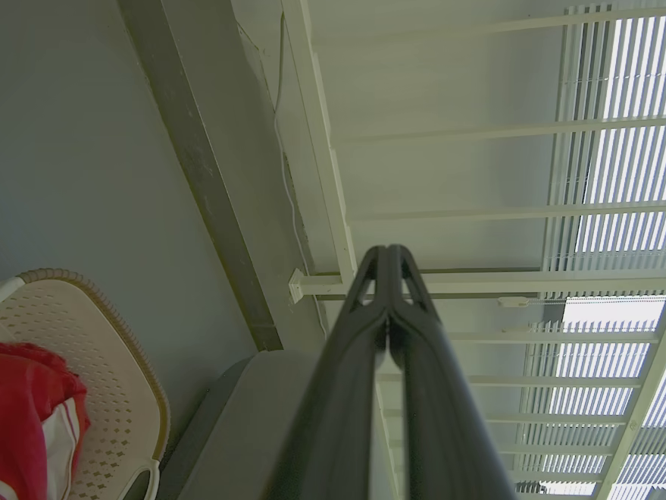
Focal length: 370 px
Seen from the camera, point (645, 158) lies further off than point (148, 17) by about 15.5 centimetres.
Taking depth into account, point (633, 426) and point (645, 158) are 86.9 centimetres apart.
Point (567, 361) has a depth from the camera of 106.4 centimetres.
Point (633, 426) has a depth from the camera of 106.6 centimetres.
